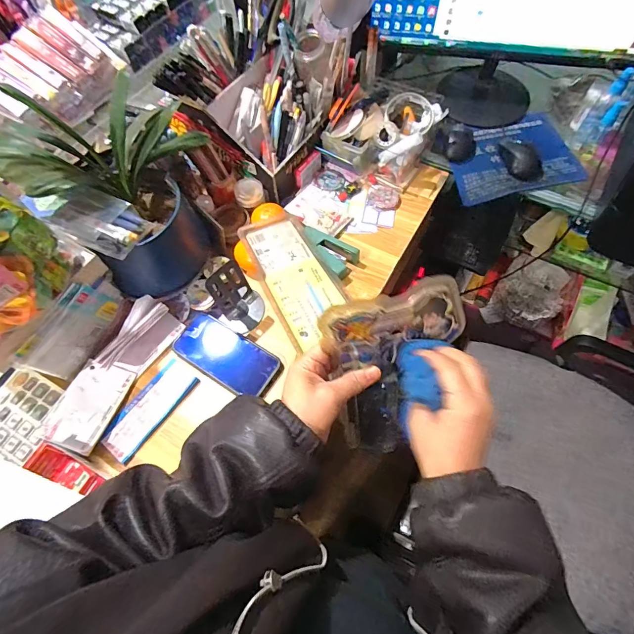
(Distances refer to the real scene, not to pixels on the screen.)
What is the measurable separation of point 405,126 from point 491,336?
78.2 centimetres

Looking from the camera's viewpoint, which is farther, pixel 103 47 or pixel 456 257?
pixel 456 257

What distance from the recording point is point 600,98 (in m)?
0.675

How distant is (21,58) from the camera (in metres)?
0.513

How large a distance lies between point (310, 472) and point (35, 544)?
0.664ft

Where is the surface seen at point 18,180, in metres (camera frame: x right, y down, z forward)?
(-0.433, -0.198, 0.552)

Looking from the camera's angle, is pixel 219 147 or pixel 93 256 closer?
pixel 93 256

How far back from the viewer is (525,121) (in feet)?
2.574

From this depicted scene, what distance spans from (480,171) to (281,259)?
1.399 feet

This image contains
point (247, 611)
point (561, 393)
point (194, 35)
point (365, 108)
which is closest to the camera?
point (247, 611)

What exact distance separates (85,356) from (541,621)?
0.608 m

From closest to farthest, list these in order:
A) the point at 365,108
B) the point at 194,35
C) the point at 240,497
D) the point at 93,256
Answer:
the point at 240,497 < the point at 93,256 < the point at 194,35 < the point at 365,108

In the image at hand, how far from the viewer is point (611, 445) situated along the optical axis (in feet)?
2.585

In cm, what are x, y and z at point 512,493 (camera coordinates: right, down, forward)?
(16.3, 14.7, 31.8)

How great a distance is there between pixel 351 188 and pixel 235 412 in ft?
1.648

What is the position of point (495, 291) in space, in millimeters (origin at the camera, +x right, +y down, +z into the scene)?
(474, -68, 1014)

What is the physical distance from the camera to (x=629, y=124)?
2.371ft

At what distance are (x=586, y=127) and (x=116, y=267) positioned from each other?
85.8 cm

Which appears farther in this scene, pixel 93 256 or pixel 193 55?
pixel 193 55

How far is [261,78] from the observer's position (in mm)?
651

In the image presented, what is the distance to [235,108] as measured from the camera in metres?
0.645

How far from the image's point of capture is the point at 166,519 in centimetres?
30.2

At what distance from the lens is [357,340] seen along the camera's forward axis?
1.230 ft
